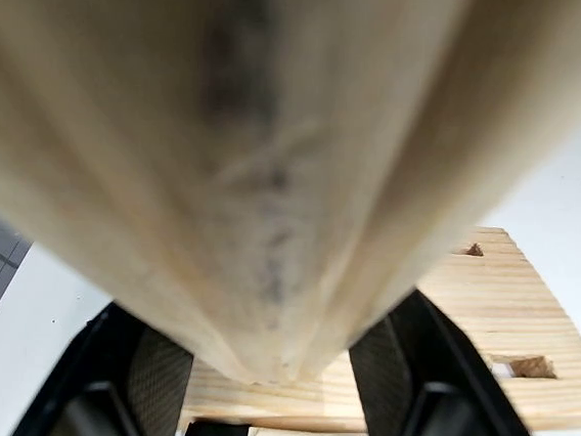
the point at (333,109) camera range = 47 mm
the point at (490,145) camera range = 55 mm
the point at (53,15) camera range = 49 mm
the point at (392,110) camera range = 48 mm
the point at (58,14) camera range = 48 mm
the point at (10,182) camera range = 60 mm
